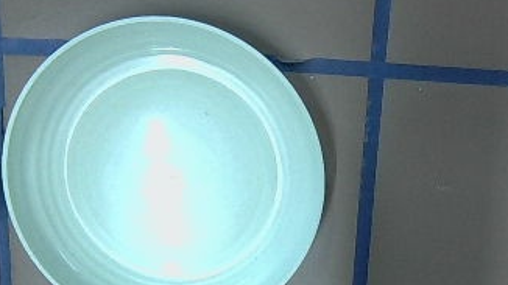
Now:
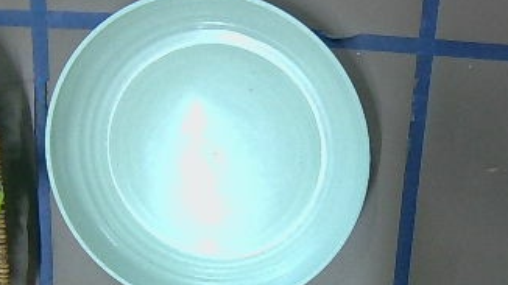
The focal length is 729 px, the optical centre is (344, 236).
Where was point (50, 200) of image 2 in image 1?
[8, 225]
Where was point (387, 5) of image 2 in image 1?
[338, 30]
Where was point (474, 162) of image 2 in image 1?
[426, 181]
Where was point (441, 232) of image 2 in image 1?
[397, 249]
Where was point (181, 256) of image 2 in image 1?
[141, 278]
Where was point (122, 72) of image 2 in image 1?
[78, 98]
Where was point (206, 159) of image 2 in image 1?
[164, 182]
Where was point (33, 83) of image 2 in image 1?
out of view
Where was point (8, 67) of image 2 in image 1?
out of view
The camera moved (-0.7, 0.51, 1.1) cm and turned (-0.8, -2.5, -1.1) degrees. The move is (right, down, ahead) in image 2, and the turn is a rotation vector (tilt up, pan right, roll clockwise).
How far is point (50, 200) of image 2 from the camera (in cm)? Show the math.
Same point in image 1: (8, 225)
Lens distortion: small
Corrected for the turn = (8, 225) rotated by (0.8, 2.5, 1.1) degrees = (46, 209)
Shift in y = 209 - 200 = 9 px, too small to triangulate
Estimated depth ≈ 47.7 cm
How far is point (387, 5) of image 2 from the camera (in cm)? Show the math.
Same point in image 1: (338, 30)
Lens distortion: small
Corrected for the turn = (338, 30) rotated by (0.8, 2.5, 1.1) degrees = (374, 19)
Shift in y = 19 - 5 = 14 px
Pixels from centre = 19 - 236 = -217 px
Depth = (focal length × move down - pixels from centre × move ahead) / shift = (729 × 0.51 - (-217) × 1.1) / 14 = (371.79 - (-238.7)) / 14 = 610.49 / 14 = 43.6 cm
